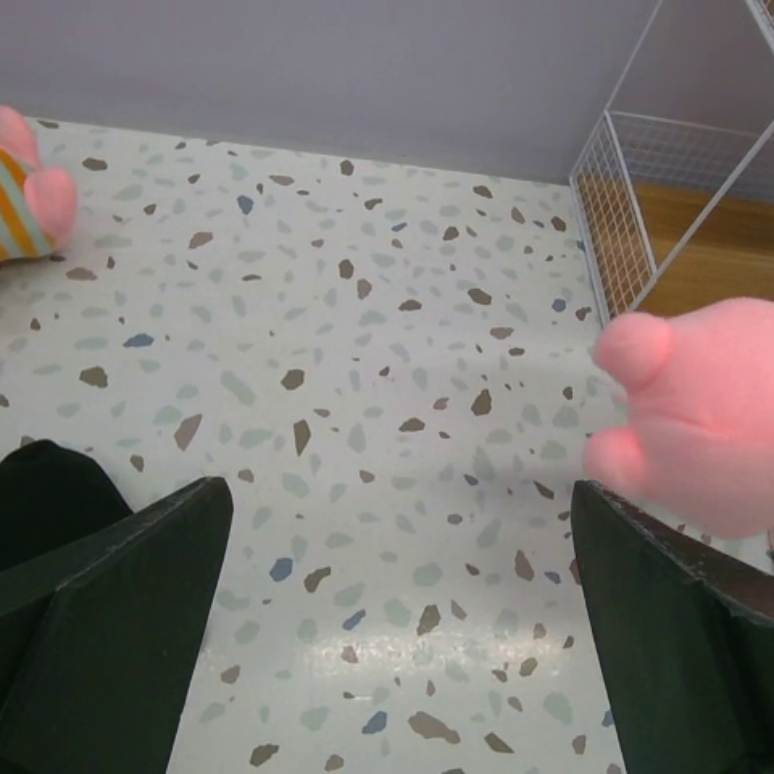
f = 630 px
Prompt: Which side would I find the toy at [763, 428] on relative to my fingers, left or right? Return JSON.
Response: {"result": "right"}

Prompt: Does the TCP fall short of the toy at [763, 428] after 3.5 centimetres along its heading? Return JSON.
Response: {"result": true}

